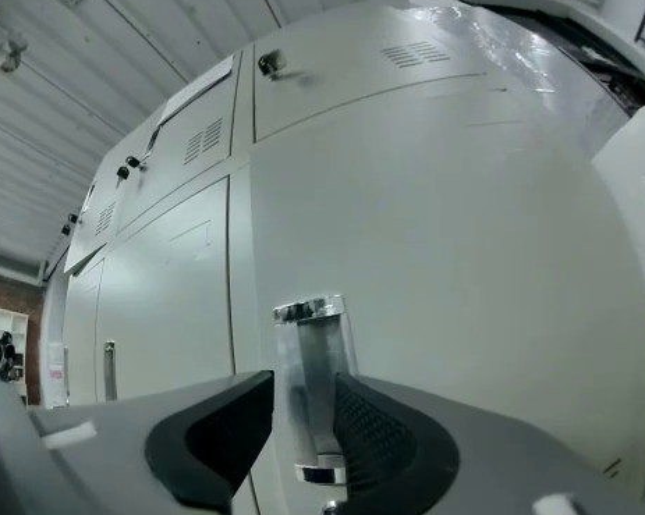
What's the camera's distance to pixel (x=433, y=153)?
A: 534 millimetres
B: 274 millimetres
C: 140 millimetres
C
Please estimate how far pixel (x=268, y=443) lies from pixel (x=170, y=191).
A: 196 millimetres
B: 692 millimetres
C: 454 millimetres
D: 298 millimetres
D
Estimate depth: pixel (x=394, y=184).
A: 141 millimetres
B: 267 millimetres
A
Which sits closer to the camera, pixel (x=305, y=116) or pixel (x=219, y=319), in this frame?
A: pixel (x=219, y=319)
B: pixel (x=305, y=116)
A
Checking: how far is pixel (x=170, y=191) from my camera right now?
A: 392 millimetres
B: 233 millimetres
B
